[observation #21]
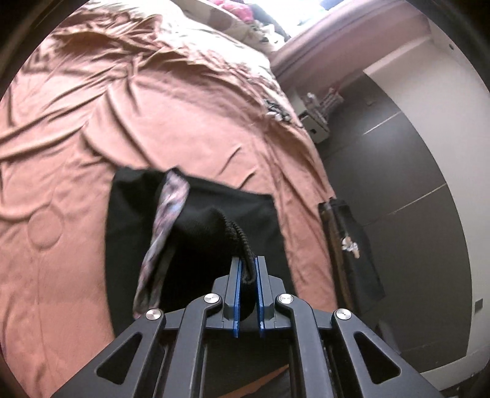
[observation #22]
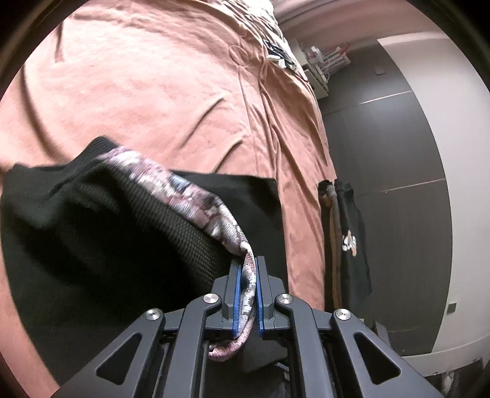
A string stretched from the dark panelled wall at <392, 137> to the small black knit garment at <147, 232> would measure 1.527 m.
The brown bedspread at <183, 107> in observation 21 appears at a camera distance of 0.370 m.
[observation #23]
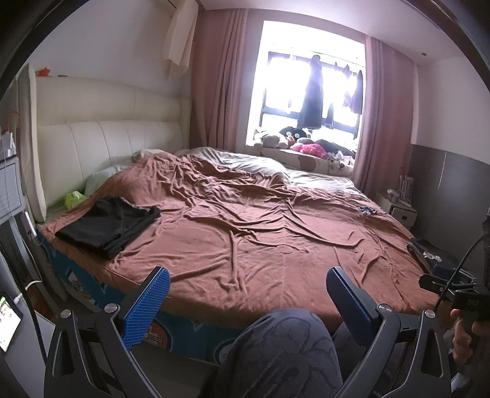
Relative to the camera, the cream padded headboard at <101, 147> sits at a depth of 0.755 m.
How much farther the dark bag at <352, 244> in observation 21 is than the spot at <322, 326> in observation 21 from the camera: 0.448 m.
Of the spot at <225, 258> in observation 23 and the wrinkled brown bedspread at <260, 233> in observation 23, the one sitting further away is the wrinkled brown bedspread at <260, 233> in observation 23.
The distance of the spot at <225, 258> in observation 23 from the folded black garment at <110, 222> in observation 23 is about 0.394 m.
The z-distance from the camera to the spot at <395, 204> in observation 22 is 1.023 m.
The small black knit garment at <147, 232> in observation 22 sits 0.102 m from the camera.
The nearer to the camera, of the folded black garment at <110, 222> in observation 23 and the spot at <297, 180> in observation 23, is the folded black garment at <110, 222> in observation 23.
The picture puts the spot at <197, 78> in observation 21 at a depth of 0.417 m.
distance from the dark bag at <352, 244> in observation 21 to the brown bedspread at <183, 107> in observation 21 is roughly 0.602 m
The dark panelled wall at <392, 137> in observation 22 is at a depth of 0.981 m.
